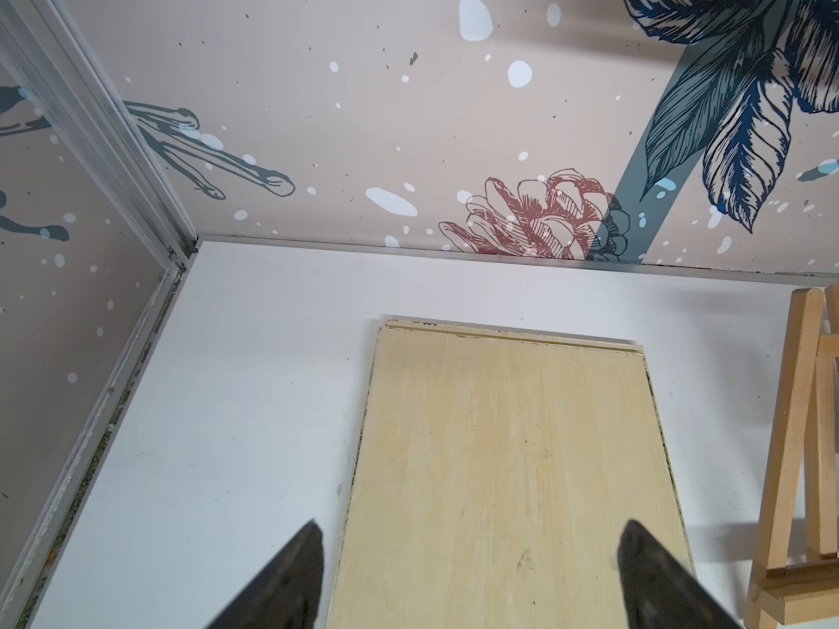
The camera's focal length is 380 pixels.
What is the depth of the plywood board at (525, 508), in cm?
33.6
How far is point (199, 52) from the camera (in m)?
0.33
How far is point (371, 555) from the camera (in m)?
0.30
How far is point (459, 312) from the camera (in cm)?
45.4
